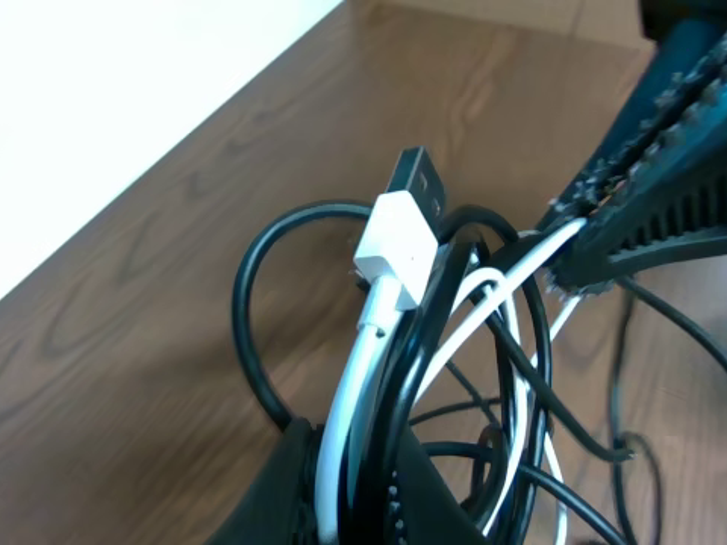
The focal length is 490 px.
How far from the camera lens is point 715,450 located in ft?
1.309

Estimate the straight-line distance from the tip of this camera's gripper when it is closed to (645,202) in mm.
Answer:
104

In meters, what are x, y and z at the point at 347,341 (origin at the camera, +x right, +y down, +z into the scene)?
(-0.016, 0.066, 0.475)

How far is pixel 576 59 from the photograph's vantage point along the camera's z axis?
75.5cm

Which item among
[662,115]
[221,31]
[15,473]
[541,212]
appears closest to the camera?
[662,115]

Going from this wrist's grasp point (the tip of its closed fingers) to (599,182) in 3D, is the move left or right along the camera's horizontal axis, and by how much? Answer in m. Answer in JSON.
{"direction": "right", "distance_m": 0.074}

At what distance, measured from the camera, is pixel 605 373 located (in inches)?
17.45

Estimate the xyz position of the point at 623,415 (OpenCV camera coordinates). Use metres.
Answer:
(0.220, 0.121, 0.420)

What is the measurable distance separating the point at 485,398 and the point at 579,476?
0.092 metres

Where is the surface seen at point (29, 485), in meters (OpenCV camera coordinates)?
(-0.282, 0.179, 0.402)

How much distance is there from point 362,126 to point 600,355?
0.418 metres

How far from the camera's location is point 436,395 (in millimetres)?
438

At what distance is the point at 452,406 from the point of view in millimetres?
428

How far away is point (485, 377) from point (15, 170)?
0.510 metres

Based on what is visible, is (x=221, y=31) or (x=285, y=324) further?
(x=221, y=31)

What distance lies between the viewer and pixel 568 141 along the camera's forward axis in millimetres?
639

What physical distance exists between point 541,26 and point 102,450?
0.858 metres

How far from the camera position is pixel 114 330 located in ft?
1.616

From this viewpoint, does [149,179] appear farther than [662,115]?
Yes

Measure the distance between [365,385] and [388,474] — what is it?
17mm

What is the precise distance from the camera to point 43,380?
0.462 m

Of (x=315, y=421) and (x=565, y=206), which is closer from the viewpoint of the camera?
(x=565, y=206)

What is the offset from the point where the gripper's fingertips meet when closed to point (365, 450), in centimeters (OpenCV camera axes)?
(0.4, -0.3, -1.1)

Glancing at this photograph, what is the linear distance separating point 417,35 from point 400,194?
816 mm

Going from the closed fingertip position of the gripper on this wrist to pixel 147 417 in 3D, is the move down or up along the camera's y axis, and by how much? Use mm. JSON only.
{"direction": "down", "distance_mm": 96}

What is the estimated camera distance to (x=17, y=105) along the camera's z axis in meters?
0.472

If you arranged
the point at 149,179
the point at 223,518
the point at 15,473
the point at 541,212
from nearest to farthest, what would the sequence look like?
the point at 223,518 < the point at 15,473 < the point at 541,212 < the point at 149,179
